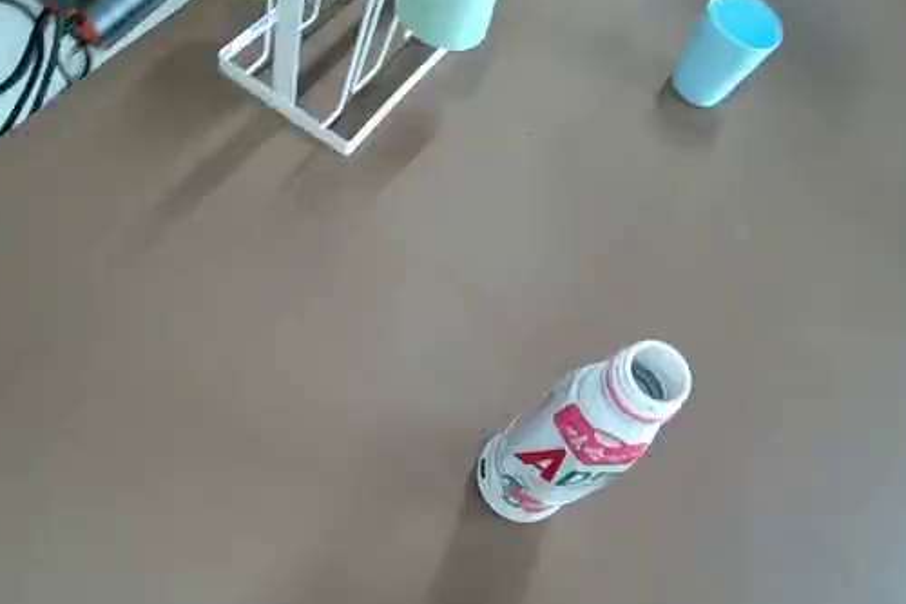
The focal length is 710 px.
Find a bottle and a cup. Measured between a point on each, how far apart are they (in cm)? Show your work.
Bottle: pixel (582, 438), depth ≈ 37.2 cm
Cup: pixel (725, 44), depth ≈ 64.3 cm
Difference across the image ≈ 39.9 cm
Depth difference = 64.3 - 37.2 = 27.1 cm
Total distance = sqrt(difference across the image^2 + depth difference^2) = sqrt(39.9^2 + 27.1^2) = 48.2 cm
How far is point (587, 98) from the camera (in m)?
0.681
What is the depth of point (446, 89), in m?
0.640
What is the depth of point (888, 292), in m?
0.690
